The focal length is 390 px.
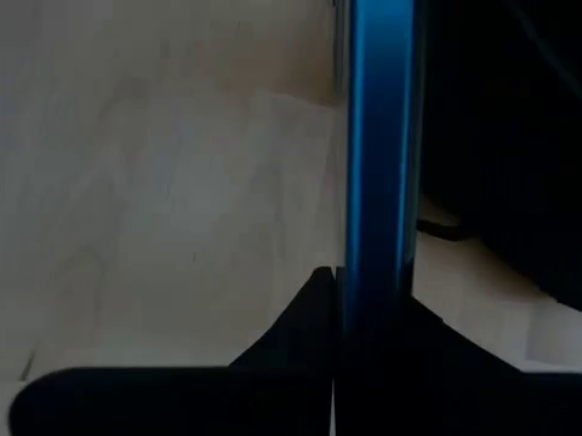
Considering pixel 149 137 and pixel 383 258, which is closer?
pixel 383 258

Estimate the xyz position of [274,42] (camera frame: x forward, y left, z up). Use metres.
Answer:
(0.198, 0.008, 0.088)

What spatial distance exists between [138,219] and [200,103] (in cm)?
6.2

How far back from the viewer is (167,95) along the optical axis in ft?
0.618

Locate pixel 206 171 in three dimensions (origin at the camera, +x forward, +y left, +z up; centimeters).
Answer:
(18.8, 3.9, 2.2)

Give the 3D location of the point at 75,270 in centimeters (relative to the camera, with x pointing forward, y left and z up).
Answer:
(17.6, 9.4, -2.3)

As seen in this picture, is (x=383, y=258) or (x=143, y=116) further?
(x=143, y=116)

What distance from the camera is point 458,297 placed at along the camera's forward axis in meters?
0.199

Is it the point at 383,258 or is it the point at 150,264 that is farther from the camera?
the point at 150,264

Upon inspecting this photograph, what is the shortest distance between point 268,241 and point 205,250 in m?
0.029

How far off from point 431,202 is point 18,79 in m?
0.201

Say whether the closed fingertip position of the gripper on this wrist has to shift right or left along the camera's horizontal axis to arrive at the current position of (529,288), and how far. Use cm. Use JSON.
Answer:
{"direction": "right", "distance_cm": 11.0}

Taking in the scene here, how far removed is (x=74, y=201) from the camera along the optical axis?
0.585 feet

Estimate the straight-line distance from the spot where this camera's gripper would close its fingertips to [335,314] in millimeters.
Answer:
33

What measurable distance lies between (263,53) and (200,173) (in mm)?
68

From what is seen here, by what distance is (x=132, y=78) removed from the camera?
7.34 inches

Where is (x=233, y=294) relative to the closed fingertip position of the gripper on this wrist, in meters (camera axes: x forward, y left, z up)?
(0.076, 0.043, -0.017)

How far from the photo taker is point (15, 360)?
16.8 cm

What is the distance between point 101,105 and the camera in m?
0.183

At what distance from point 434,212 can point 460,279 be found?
3.7 centimetres

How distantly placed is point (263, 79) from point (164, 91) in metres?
0.048

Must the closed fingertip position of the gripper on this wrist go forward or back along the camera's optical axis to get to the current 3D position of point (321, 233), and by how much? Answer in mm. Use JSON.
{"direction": "forward", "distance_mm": 85}

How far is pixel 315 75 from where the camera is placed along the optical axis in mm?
200

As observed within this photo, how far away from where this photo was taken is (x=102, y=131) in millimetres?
183

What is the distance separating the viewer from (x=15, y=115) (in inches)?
6.99
